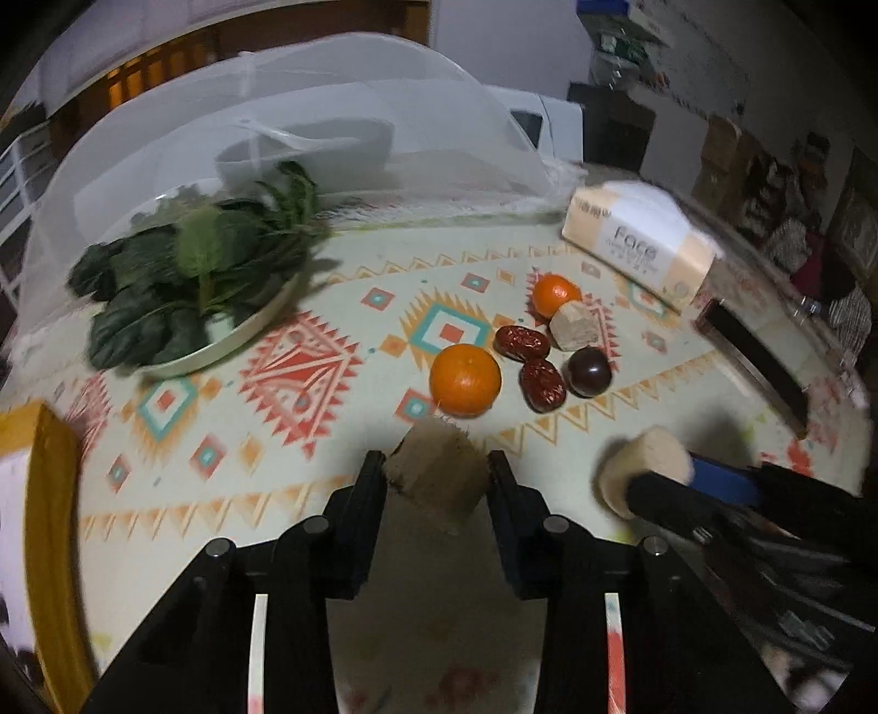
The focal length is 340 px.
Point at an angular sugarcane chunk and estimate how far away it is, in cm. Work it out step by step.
Pixel: (437, 478)
Opposite edges: (402, 439), (479, 502)
Apparent size = √((479 − 402)² + (502 − 439)²) = 99 px
Real size ≈ 3.3 cm
Depth = focal length × real size ÷ apparent size = 340 × 3.3 ÷ 99 = 11.3 cm
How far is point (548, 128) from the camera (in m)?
0.679
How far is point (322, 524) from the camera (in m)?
0.076
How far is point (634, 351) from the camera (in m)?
0.204
